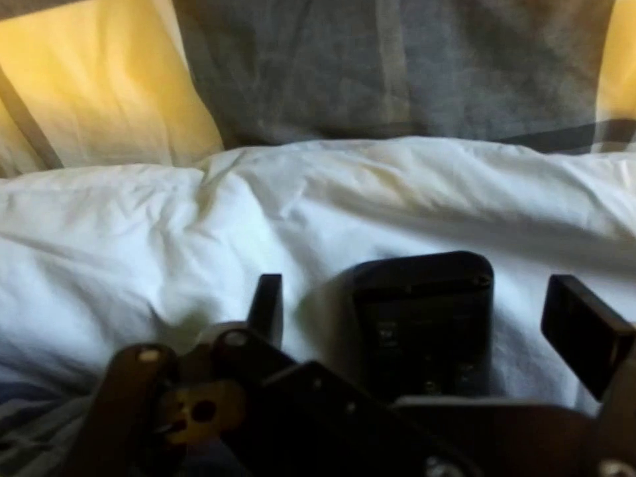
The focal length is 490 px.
(1) How far away from the viewer does the surface at [391, 70] sit?
(A) 182 mm (B) 321 mm
Solution: (A) 182 mm
(2) distance camera the surface at [596, 130]
(A) 194 mm (B) 432 mm (C) 130 mm (D) 290 mm
Solution: (A) 194 mm
(3) From where this photo was taken, how far away is the surface at [607, 159]?
(A) 265 mm (B) 173 mm (C) 113 mm
Solution: (B) 173 mm
(4) Who is nearer to the camera, the surface at [154, 165] or the surface at [549, 428]?
(A) the surface at [549, 428] (B) the surface at [154, 165]
Solution: (A) the surface at [549, 428]
(5) Is the surface at [159, 118] out past 380 mm from the camera?
(A) No (B) Yes
Solution: (A) No
